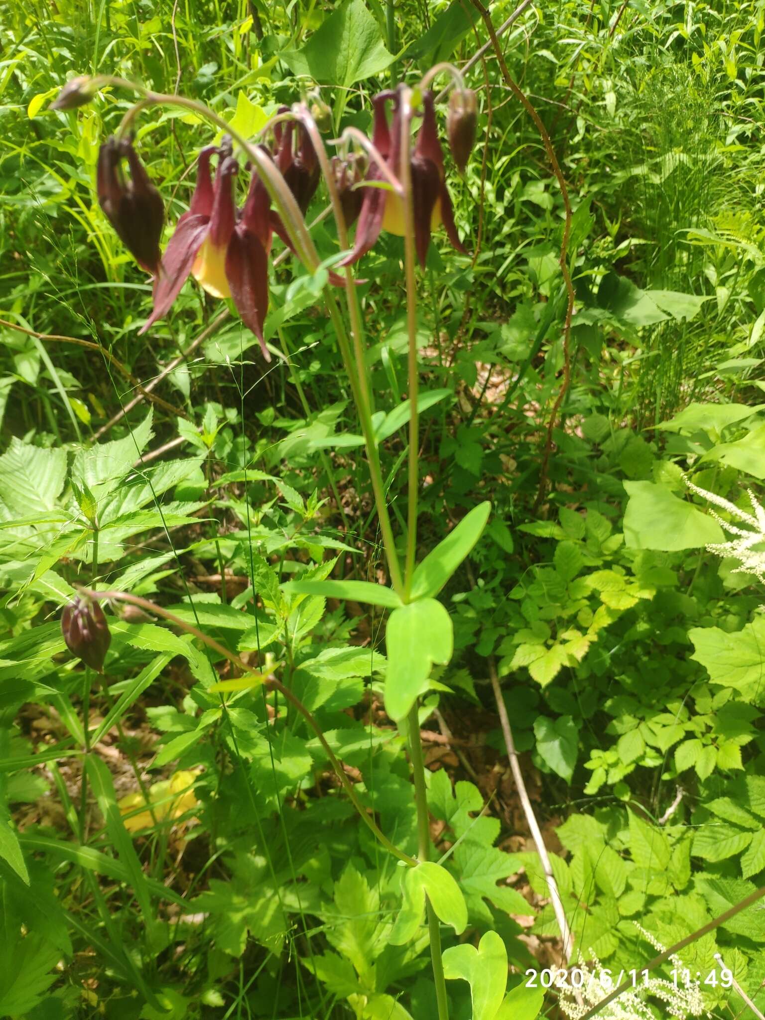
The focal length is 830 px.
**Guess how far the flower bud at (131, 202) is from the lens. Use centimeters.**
25.9

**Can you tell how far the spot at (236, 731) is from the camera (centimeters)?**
42.6

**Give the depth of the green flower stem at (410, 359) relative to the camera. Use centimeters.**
25.8

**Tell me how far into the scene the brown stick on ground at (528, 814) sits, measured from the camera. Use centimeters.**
54.3

